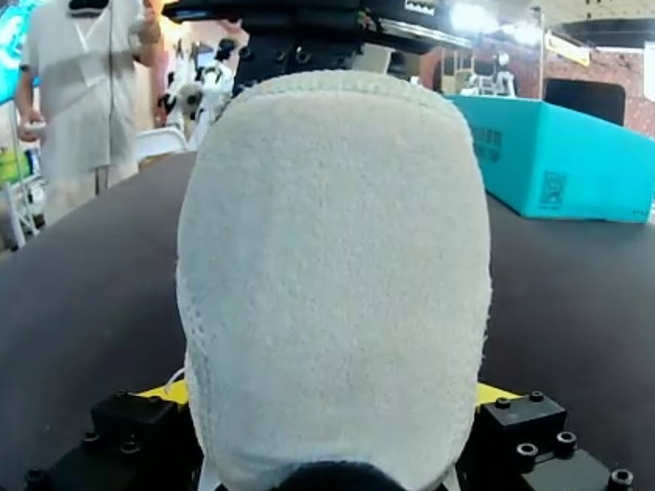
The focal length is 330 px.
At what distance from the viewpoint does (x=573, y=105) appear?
162.98 inches

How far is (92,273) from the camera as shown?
0.771ft

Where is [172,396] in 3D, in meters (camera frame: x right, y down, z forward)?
(-0.045, 0.043, 0.079)

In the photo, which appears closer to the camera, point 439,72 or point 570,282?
point 570,282

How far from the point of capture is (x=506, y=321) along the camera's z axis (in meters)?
0.178

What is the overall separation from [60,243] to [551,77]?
6546 mm

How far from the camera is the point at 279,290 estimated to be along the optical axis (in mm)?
54

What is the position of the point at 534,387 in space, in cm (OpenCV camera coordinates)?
(10.3, 7.0, 12.9)

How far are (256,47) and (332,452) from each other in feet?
0.440

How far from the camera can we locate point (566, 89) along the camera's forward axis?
163.30 inches

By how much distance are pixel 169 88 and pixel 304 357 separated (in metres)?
4.743

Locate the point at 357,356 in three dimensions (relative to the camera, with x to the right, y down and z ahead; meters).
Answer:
(0.005, 0.019, 0.053)

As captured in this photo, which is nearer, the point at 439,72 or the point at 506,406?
the point at 506,406

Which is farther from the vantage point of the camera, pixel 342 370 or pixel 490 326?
pixel 490 326

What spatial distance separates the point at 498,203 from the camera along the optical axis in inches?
15.42

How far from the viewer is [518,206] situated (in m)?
0.353

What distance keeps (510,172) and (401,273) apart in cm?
39.4

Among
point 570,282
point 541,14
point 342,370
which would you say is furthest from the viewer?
point 541,14

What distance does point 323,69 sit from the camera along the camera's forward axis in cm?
11.1

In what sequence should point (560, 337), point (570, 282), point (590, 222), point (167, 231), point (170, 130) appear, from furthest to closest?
point (170, 130) → point (590, 222) → point (167, 231) → point (570, 282) → point (560, 337)

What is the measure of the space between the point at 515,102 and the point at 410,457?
41.9 cm

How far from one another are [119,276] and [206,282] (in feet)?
0.756

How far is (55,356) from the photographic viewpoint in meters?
0.142
